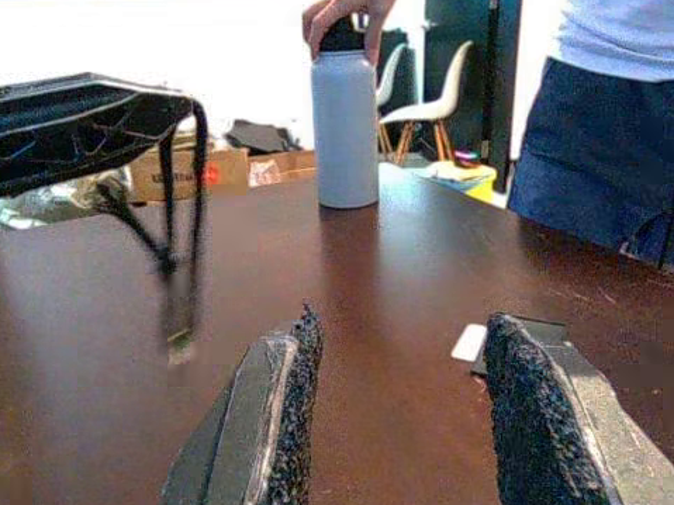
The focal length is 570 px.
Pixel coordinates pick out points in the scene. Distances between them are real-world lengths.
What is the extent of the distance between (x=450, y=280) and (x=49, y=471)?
0.354 metres

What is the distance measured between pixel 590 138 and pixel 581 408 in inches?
27.47

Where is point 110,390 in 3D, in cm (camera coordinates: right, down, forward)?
(-15.9, 9.7, 40.1)

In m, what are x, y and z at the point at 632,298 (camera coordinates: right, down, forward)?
(0.247, 0.039, 0.470)

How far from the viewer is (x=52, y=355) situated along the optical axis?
448mm

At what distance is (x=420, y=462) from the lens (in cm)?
31.3

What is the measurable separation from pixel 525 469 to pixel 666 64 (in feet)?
2.230

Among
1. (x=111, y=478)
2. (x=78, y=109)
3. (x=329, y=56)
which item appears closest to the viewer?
(x=78, y=109)

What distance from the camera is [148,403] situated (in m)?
0.384

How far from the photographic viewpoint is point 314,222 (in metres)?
0.696

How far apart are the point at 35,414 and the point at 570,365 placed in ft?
1.269

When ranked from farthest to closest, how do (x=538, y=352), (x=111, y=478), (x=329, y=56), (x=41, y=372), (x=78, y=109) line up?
(x=329, y=56) → (x=41, y=372) → (x=111, y=478) → (x=78, y=109) → (x=538, y=352)

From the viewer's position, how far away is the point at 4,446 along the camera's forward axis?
348 millimetres

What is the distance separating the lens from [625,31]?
2.095 ft

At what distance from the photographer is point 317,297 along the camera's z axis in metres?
0.517

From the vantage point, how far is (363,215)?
709 mm

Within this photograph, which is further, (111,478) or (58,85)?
(111,478)

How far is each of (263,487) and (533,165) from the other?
75.0cm

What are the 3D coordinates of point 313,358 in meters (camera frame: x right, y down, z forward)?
(-0.004, 0.019, 0.100)

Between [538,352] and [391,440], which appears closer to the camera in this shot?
[538,352]

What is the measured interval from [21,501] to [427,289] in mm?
344

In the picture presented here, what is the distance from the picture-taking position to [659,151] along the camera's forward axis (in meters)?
0.665

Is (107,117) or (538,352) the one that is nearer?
(538,352)
